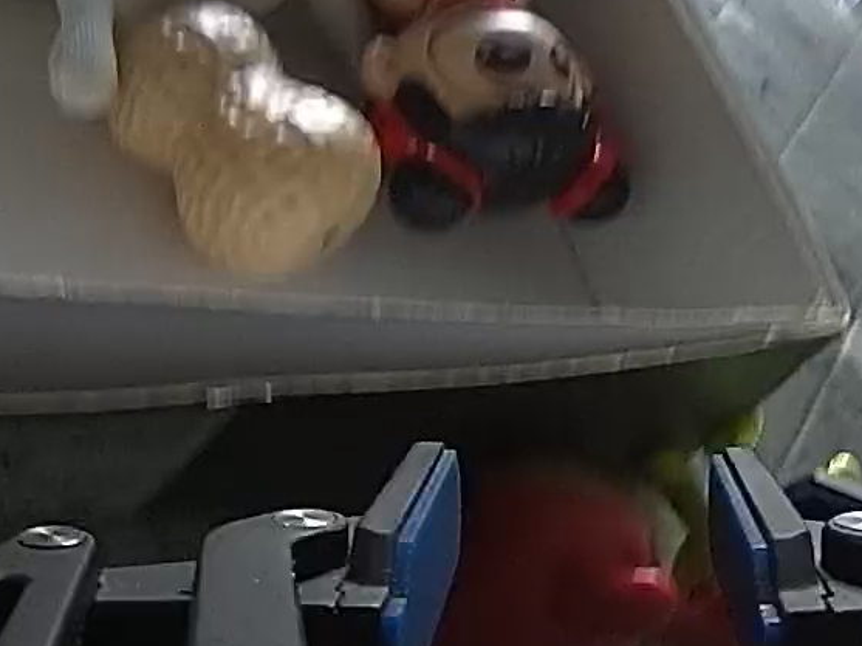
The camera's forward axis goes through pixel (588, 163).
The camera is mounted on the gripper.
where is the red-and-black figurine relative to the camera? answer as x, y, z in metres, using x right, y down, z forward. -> (-0.023, -0.028, 0.268)
